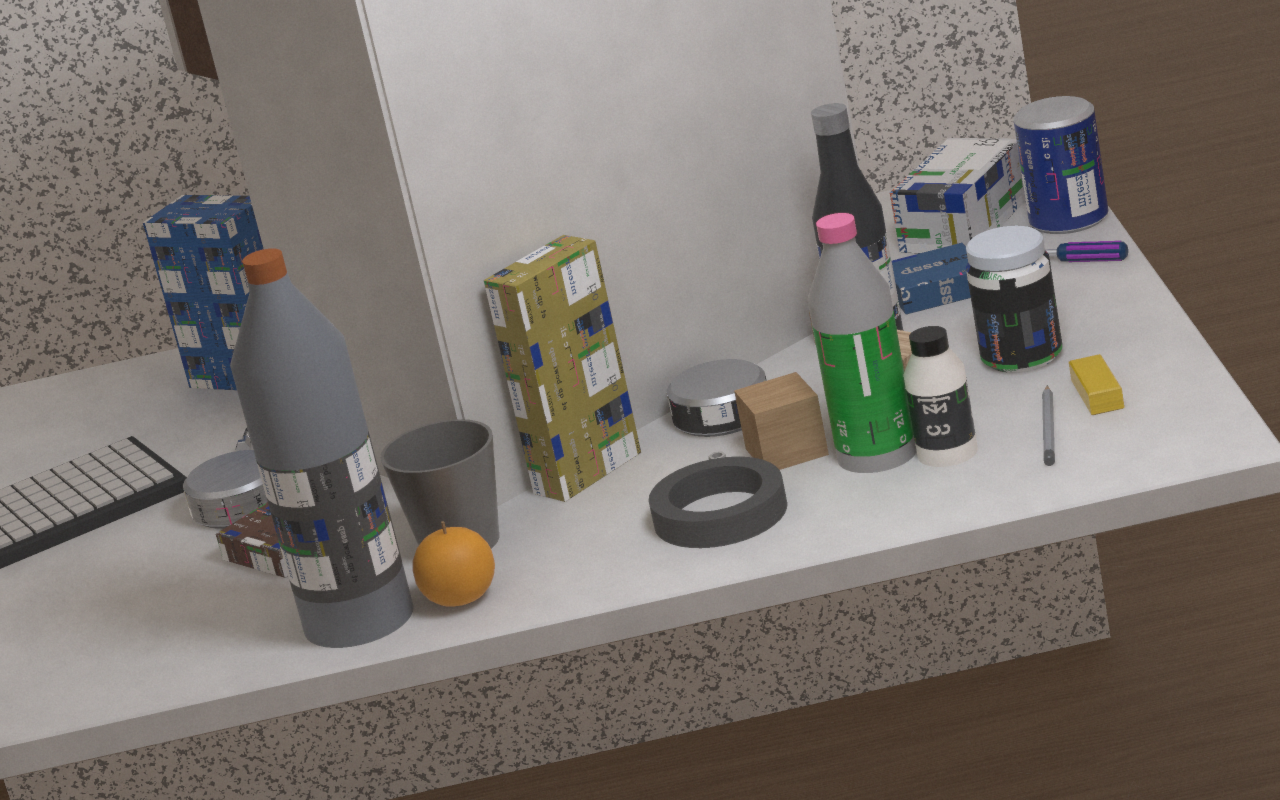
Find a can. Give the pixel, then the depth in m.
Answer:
(224, 489), 2.551 m

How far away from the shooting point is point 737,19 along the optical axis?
2560 millimetres

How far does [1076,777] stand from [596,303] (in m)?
1.018

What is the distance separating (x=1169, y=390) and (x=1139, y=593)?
112.4cm

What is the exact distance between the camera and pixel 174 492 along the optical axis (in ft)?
8.665

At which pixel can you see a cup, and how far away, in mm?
(445, 477), 2378 mm

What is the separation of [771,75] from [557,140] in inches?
9.27

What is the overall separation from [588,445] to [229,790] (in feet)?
3.611

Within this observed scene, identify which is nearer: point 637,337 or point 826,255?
point 826,255

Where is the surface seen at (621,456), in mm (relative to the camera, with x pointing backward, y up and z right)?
(-2523, -47, -15)

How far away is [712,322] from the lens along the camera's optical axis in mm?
2613

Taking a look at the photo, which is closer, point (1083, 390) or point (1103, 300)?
point (1083, 390)

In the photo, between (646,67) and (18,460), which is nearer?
(646,67)

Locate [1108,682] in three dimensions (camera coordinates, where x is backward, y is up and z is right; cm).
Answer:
(-337.8, -31.5, 52.3)

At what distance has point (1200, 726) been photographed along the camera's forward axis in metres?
3.261

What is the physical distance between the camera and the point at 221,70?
251.9 cm

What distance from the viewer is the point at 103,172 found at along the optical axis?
10.234 feet

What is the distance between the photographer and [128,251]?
315.6cm

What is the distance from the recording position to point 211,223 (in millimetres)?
2750
